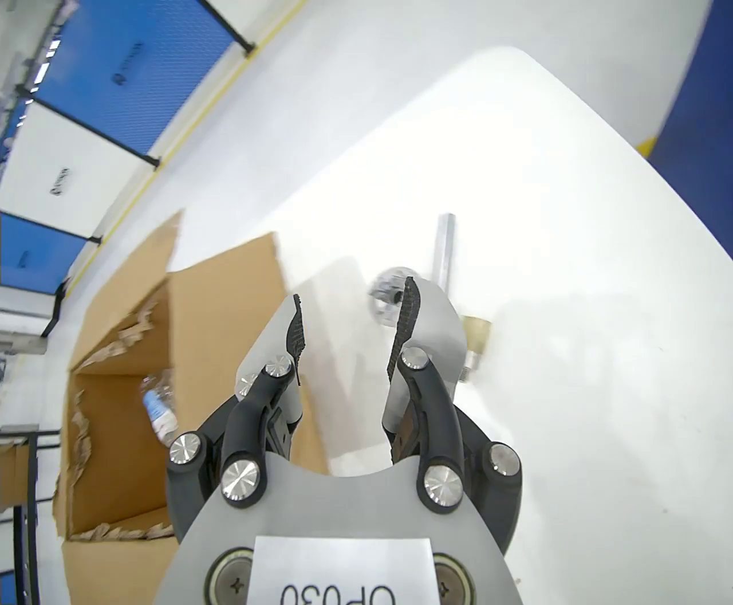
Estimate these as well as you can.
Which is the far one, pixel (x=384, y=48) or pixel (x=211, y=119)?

pixel (x=211, y=119)

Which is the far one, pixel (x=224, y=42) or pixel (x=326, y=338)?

pixel (x=224, y=42)

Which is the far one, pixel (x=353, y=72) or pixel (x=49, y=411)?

pixel (x=49, y=411)

